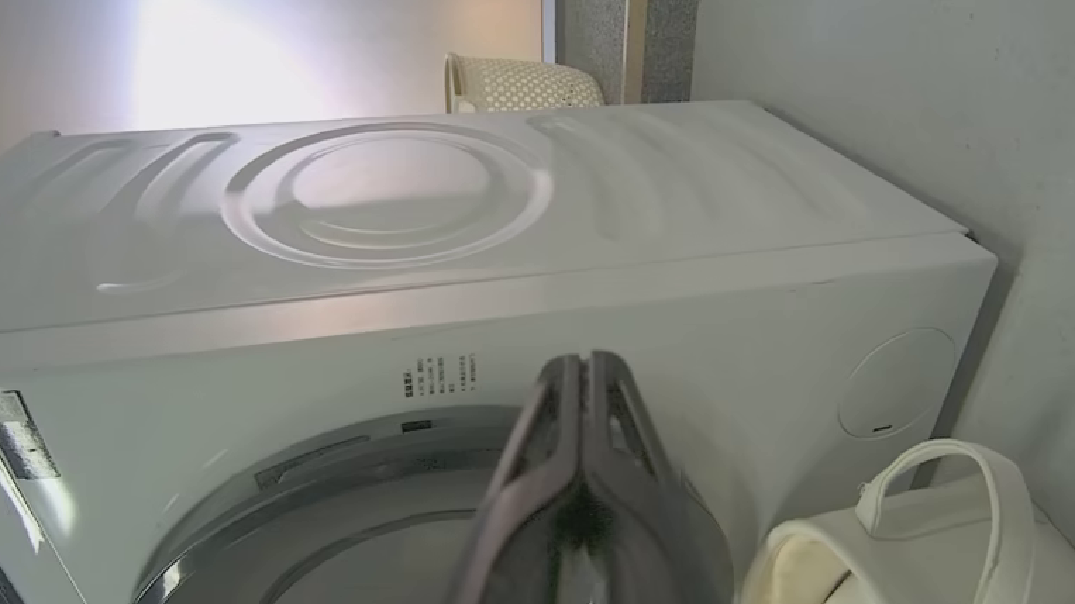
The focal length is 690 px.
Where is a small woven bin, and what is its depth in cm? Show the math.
Location: (522, 82)
Opposite edges: (445, 83), (598, 83)
Apparent span = 598 - 445 = 153 px
Actual span: about 26.8 cm
Depth = focal length * actual span / apparent span = 690 * 26.8 / 153 = 120.9 cm
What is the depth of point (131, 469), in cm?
43.7
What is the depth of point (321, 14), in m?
1.27
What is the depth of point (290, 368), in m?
0.43
